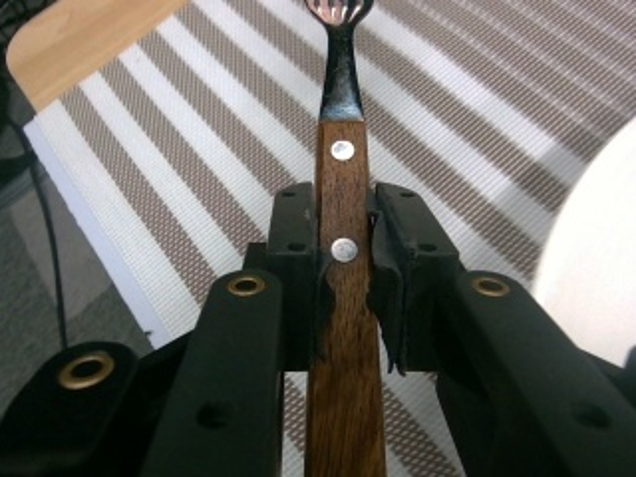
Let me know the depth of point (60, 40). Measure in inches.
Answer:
9.7
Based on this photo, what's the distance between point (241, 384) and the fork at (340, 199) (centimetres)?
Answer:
6.9
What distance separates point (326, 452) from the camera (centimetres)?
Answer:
8.3
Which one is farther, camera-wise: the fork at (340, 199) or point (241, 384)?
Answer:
fork at (340, 199)
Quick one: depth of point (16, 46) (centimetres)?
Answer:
25.5
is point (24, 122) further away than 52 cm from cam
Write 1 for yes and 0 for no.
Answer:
1
